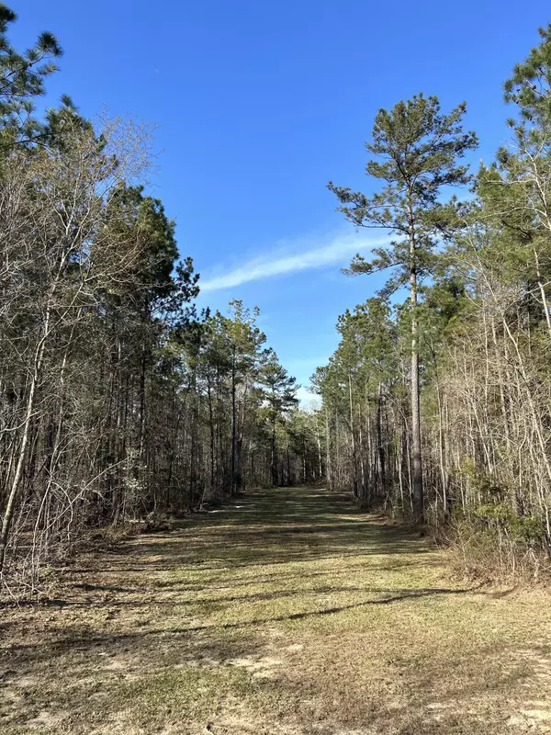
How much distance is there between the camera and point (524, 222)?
7.78 meters

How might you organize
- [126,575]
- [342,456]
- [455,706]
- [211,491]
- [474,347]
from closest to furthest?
[455,706]
[126,575]
[474,347]
[211,491]
[342,456]

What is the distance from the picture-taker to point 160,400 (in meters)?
17.7

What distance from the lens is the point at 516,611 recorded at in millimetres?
5492

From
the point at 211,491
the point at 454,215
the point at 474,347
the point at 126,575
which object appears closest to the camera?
the point at 126,575

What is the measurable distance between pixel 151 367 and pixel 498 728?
13588 mm

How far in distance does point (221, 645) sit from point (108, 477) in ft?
27.3

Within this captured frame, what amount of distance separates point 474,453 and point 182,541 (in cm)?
664

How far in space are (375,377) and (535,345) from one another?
12.8 m

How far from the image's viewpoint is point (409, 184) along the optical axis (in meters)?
13.5

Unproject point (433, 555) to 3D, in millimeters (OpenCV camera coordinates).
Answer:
(3048, 3614, 9133)

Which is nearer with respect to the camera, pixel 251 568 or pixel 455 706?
pixel 455 706

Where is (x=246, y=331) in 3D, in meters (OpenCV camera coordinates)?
(-1.69, -2.12, 27.72)

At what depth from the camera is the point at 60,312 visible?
597 centimetres

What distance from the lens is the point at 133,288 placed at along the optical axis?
37.3 feet

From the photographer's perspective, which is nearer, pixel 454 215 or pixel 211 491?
pixel 454 215

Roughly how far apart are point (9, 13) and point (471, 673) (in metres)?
9.91

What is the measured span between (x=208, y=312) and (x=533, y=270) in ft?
40.0

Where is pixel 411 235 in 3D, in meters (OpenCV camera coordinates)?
(3.87, -3.74, 13.46)

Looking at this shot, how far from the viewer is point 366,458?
24234 millimetres

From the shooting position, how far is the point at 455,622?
16.8 ft

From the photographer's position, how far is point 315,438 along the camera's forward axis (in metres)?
51.0

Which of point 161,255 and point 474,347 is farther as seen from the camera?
point 161,255
